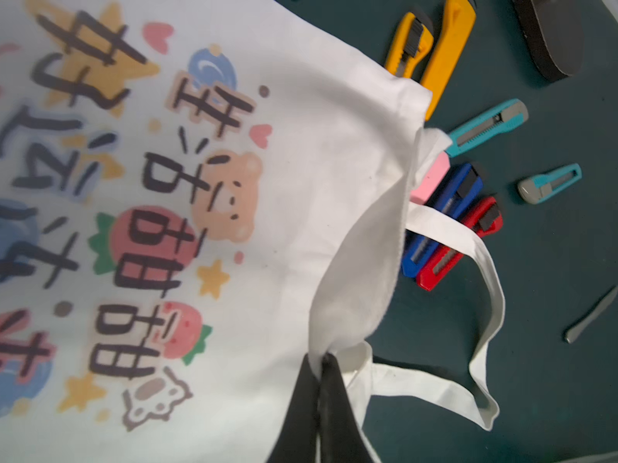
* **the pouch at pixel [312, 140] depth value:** 19.9 centimetres
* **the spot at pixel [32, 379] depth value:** 14.4 centimetres
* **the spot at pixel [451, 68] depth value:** 25.7 centimetres
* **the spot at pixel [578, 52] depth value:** 35.2 centimetres
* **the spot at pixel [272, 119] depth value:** 19.3 centimetres
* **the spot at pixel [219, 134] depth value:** 18.0 centimetres
